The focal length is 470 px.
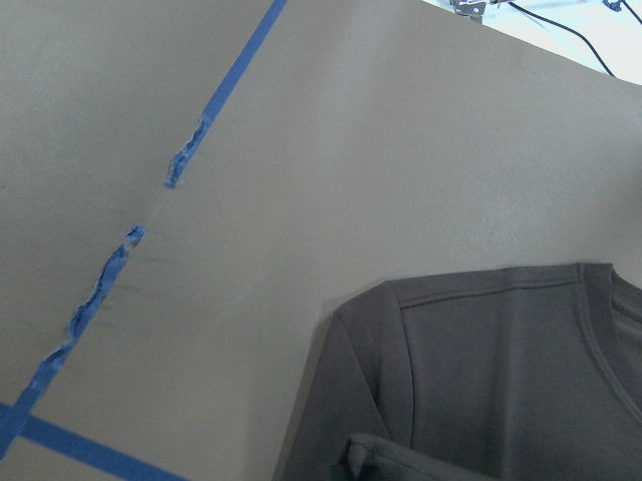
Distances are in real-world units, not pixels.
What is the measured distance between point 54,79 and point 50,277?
5.57 inches

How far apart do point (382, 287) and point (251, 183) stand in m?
0.11

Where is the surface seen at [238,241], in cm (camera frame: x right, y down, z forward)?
(-5.0, -0.1, 28.2)

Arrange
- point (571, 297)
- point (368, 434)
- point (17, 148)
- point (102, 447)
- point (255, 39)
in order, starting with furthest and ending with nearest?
point (255, 39), point (571, 297), point (17, 148), point (368, 434), point (102, 447)

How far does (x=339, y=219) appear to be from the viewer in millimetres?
301

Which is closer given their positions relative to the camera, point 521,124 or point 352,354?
point 352,354

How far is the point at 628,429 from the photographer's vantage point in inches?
10.75

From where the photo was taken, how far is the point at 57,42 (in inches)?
12.69

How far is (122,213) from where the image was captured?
277 millimetres

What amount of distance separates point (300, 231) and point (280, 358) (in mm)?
79

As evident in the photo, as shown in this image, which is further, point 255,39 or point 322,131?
point 255,39

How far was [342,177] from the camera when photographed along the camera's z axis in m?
0.32

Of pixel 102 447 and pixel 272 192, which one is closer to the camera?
pixel 102 447

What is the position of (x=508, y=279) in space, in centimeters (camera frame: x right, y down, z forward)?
(12.1, 2.3, 30.2)

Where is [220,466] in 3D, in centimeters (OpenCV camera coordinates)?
(-5.0, 11.0, 23.0)

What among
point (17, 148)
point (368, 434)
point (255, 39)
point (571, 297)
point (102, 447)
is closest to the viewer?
point (102, 447)

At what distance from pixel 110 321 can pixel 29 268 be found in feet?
0.18

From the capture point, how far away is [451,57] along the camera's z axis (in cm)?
38.2

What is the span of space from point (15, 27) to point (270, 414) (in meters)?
0.31

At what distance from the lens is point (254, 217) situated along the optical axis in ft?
0.95

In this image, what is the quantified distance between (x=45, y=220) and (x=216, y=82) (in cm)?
14.5

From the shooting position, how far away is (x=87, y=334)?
24.6 centimetres

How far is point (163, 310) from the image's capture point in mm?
258
